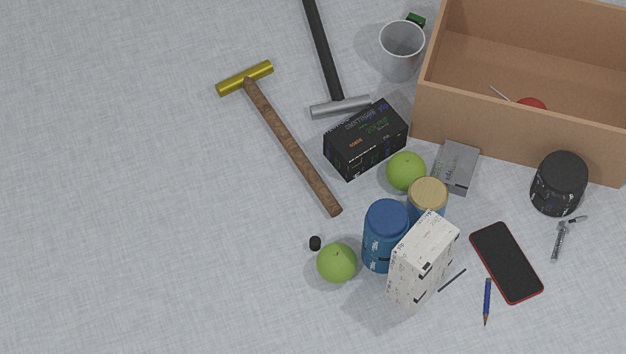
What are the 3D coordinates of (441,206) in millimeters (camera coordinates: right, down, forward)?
(208, 48, 1720)

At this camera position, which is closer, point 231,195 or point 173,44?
point 231,195

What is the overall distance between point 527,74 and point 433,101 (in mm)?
275

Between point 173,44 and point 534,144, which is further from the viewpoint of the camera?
point 173,44

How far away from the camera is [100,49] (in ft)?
6.62

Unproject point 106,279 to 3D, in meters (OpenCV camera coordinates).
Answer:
(-0.345, 0.171, 1.785)

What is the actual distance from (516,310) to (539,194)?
0.20 meters

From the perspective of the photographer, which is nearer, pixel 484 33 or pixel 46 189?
pixel 46 189

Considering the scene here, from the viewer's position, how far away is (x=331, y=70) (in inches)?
77.34

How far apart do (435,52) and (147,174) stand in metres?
0.56

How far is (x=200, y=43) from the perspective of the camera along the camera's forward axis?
202.6 cm

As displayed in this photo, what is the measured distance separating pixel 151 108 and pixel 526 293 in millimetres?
747

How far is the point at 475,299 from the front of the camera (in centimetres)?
176.9

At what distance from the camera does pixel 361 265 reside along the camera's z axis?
5.901 ft

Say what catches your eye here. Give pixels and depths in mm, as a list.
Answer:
- hammer (330, 72): 1962 mm
- cup (400, 44): 1976 mm

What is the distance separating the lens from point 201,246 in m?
1.81

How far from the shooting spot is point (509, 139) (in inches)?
72.38

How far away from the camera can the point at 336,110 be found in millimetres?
1927
